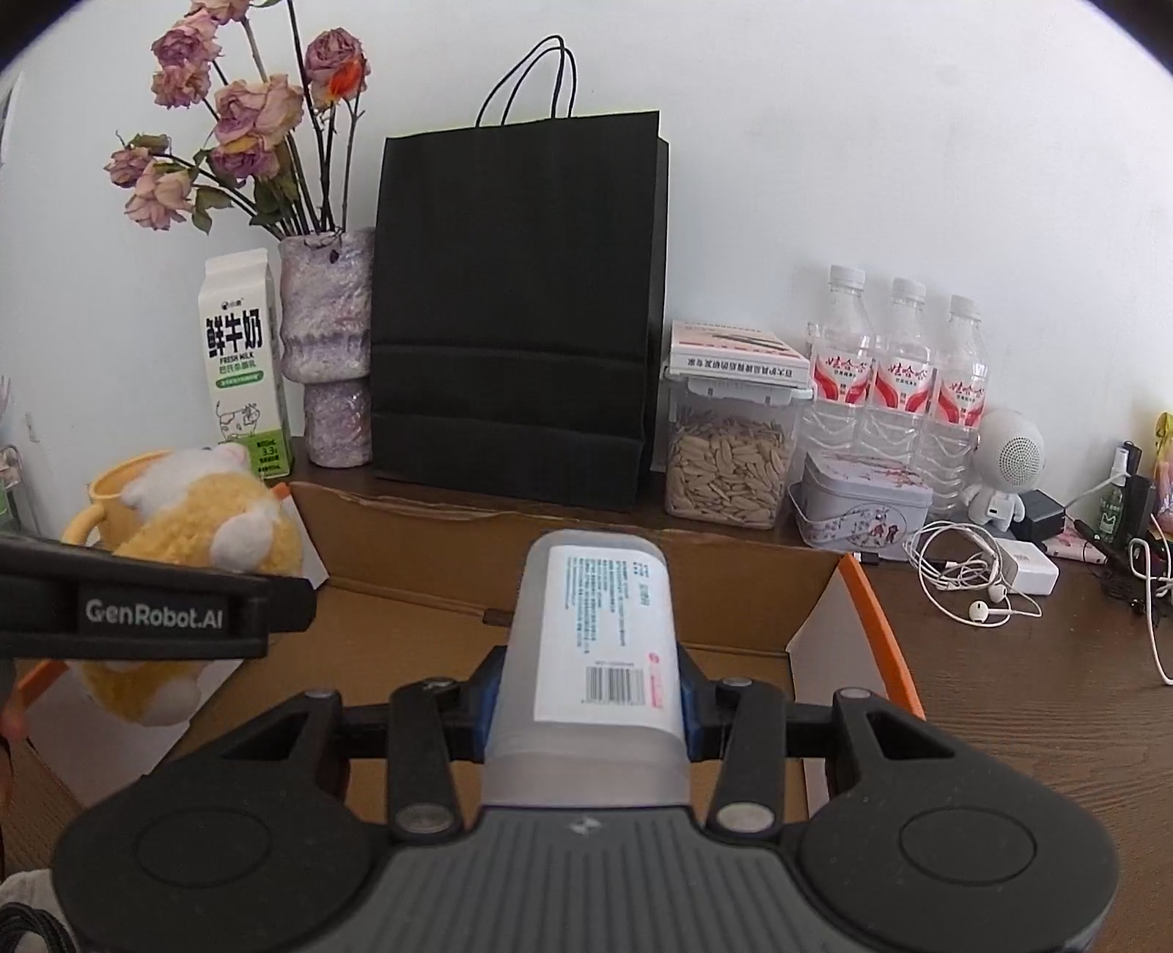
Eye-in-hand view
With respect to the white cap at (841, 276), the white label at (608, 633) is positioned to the left in the frame.
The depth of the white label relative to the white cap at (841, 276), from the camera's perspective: closer.
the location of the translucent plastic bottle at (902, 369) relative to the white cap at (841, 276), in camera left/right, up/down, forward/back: 55mm right, 81mm down and 4mm forward
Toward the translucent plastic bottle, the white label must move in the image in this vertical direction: up.
